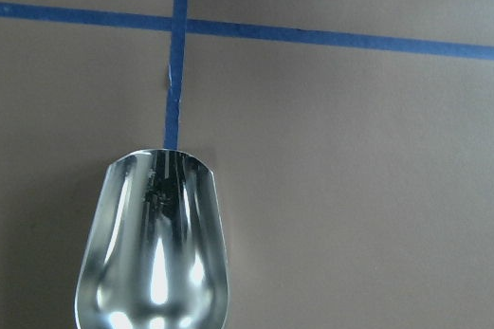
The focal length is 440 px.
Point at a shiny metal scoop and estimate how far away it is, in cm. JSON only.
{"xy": [151, 298], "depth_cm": 29.2}
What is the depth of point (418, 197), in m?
0.333
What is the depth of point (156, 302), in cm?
29.3
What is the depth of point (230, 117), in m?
0.319
